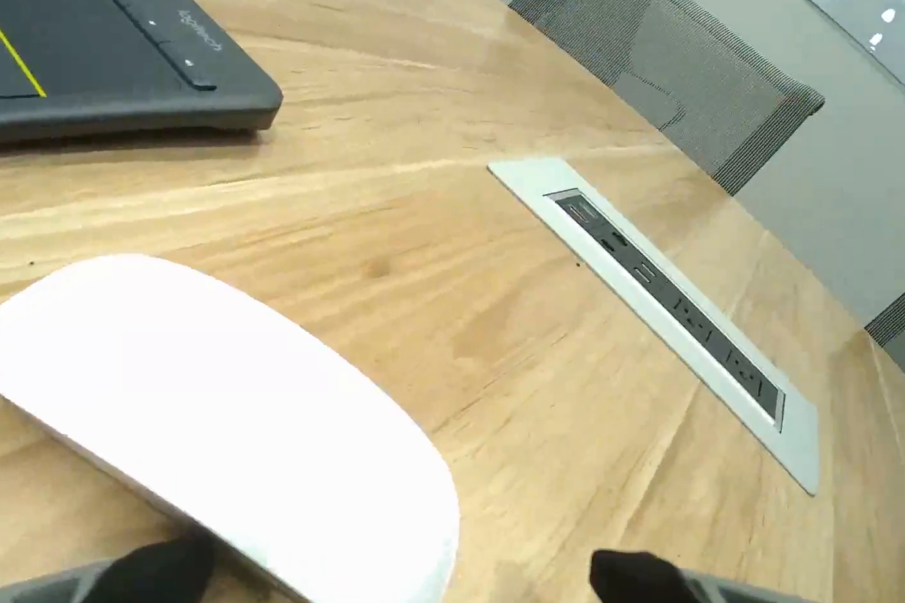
Tip to tip, the white mouse measures about ten centimetres.
